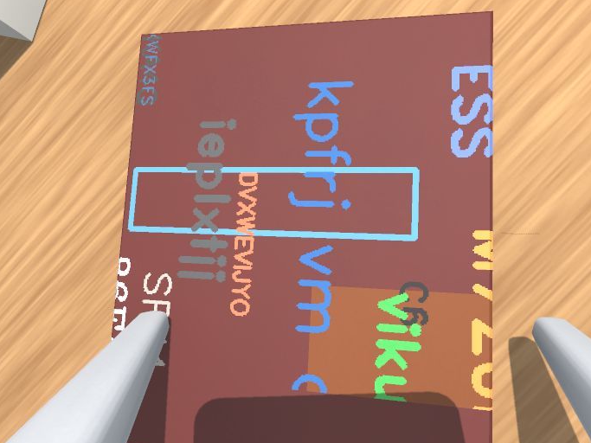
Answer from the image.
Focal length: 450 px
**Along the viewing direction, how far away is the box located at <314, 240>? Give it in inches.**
4.3 in

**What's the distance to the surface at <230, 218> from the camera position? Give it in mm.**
114 mm

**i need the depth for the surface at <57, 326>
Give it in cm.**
15.4 cm

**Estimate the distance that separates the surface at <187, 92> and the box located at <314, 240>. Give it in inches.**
2.1 in

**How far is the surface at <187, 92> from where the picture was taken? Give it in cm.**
12.2 cm

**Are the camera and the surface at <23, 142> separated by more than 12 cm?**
yes

